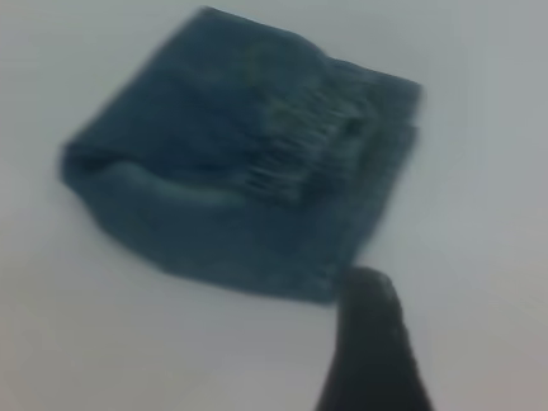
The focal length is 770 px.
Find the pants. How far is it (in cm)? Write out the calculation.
Pixel: (234, 159)
Opposite edges: (110, 103), (381, 214)
Span in the image = sqrt((381 - 110)^2 + (214 - 103)^2) = 293 px
Real span: about 24.9 cm
Distance from the camera = focal length * real span / span in the image = 770 * 24.9 / 293 = 65.4 cm
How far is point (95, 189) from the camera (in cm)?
62.6
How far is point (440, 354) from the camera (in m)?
0.097
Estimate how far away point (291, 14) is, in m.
0.801
